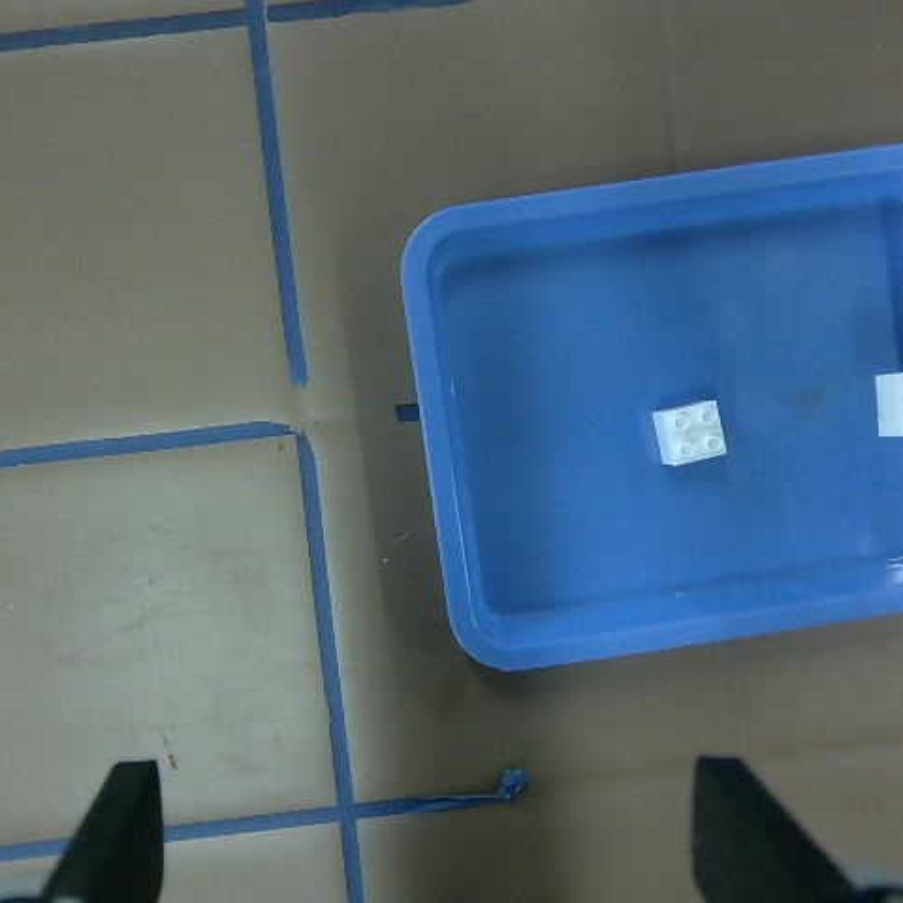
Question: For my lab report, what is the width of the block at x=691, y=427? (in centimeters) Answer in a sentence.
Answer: The block at x=691, y=427 has a width of 3.6 centimeters.

